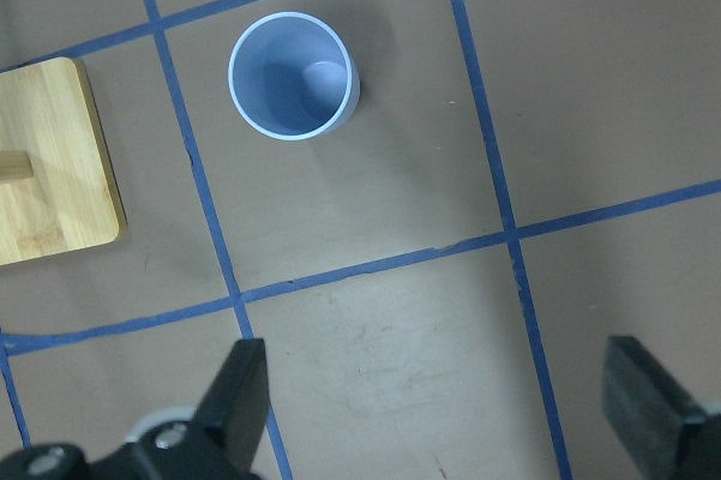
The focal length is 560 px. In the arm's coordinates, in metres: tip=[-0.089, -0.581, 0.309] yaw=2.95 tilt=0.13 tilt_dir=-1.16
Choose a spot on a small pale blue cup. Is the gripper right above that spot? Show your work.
Small pale blue cup: at (294, 79)
Spot straight below the gripper: (445, 225)
Error right in the image ≈ -0.116 m
Error up in the image ≈ 0.117 m
Image right, in the arm's axes = (cos(yaw), sin(yaw)) = (cos(2.95), sin(2.95)) = (-0.982, 0.190)
Image up, in the arm's axes = (-sin(yaw), cos(yaw)) = (-0.190, -0.982)
Move = error right × image right + error up × image up = -0.116 × (-0.982, 0.190) + 0.117 × (-0.190, -0.982) = (0.092, -0.137) m
Goal = tip + move = (-0.089, -0.581) + (0.092, -0.137) = (0.003, -0.718) m
Length of the move = √(0.092² + (-0.137)²) = 0.165 m
Lined up (within 0.02 m)? 0.165 ≥ 0.02, so no
